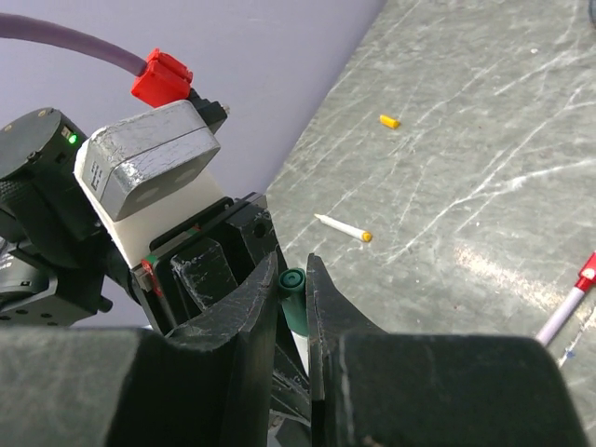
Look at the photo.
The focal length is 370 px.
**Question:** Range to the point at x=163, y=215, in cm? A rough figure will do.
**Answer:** 17 centimeters.

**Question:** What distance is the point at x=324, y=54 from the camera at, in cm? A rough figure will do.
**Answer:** 69 centimeters.

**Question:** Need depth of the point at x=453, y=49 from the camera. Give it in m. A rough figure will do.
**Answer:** 0.52 meters.

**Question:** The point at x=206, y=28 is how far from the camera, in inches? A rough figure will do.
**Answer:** 22 inches.

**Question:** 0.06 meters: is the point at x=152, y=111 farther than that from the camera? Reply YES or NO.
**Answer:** YES.

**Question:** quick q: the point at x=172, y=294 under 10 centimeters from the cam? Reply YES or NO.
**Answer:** NO.

